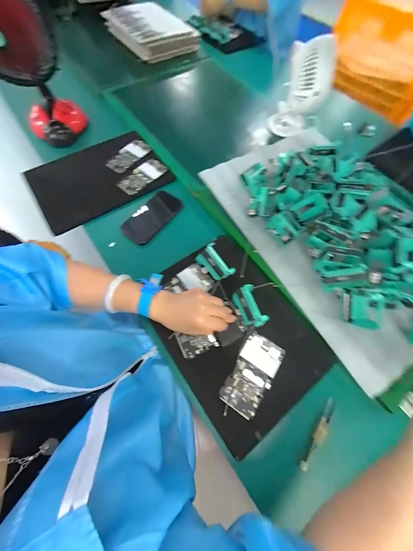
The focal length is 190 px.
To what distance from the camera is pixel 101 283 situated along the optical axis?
31.7 centimetres

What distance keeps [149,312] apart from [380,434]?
0.44 m

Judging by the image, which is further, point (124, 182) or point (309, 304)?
point (124, 182)

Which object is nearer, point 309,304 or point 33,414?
point 33,414

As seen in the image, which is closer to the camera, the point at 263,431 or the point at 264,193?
the point at 263,431

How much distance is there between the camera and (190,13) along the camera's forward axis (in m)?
0.68

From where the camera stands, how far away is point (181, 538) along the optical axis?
0.18 metres

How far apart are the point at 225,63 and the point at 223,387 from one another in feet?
3.37

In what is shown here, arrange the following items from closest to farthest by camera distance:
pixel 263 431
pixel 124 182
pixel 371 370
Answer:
pixel 263 431, pixel 371 370, pixel 124 182

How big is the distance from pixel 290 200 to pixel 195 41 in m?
0.61

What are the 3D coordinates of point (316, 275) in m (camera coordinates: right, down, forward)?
(0.230, -0.001, 0.407)

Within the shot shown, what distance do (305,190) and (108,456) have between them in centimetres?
58.3

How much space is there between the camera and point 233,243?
1.473 ft

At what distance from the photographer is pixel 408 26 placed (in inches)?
32.35

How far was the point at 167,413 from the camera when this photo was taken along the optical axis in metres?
0.31

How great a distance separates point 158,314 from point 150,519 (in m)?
0.21

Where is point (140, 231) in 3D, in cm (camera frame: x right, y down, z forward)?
(-16.2, -10.7, 47.7)

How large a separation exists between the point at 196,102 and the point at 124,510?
3.800 feet

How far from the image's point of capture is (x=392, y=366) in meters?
0.36

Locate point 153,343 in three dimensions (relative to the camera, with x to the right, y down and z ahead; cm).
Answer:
(-11.2, 14.4, 41.4)

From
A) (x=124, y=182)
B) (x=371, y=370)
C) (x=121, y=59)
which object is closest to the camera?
(x=371, y=370)

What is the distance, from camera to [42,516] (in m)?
0.13

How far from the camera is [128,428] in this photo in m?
0.23
